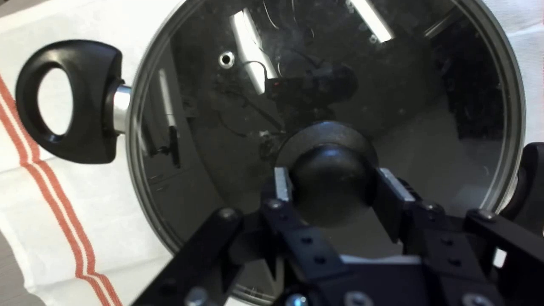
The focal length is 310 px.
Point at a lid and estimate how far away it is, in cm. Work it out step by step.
Position in the image: (393, 67)
Edge pixels: (128, 132), (520, 83)
Span in the image = √((520 − 128)² + (132 − 83)²) = 395 px
Real span ≈ 24.0 cm
Distance from the camera = focal length × real span / span in the image = 310 × 24.0 / 395 = 18.8 cm
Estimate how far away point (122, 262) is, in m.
0.375
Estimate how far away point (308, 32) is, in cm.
17.3
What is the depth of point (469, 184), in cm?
19.7
